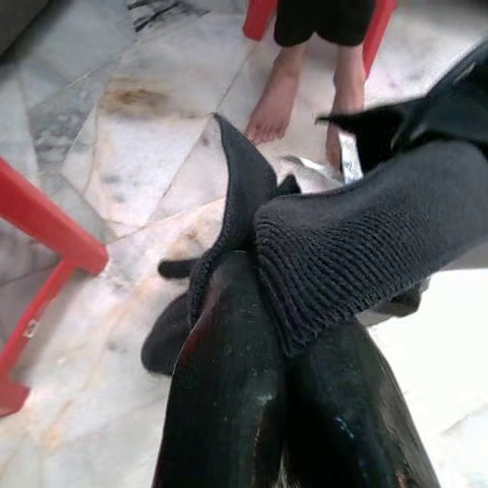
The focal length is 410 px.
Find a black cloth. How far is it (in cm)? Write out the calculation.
Location: (341, 20)
Edges: (276, 23), (369, 23)
Size in pixels = 369 - 276 = 93 px
Physical size ~ 16.9 cm
Distance from the camera = focal length * physical size / size in pixels = 410 * 16.9 / 93 = 74.5 cm
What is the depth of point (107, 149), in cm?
83.7
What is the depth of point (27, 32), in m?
0.914
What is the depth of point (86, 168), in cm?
81.9
